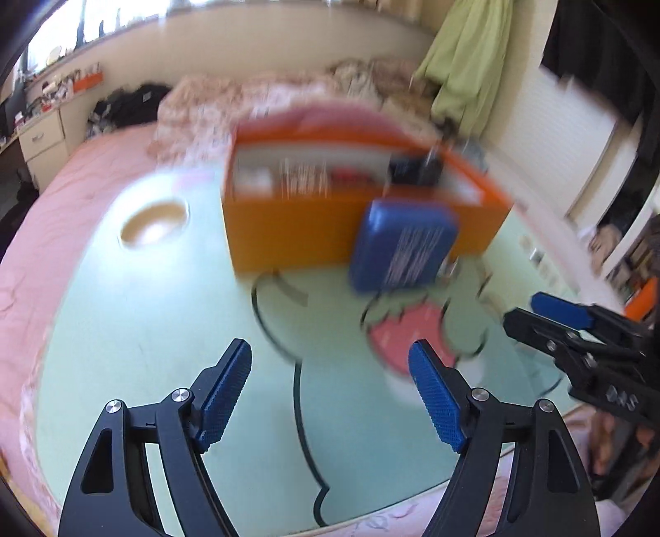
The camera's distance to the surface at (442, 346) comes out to 16 cm.
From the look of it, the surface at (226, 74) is 86 cm from the camera.
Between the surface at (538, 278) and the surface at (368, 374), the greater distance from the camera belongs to the surface at (538, 278).
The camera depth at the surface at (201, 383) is 8 cm.
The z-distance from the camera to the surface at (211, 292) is 16 cm.
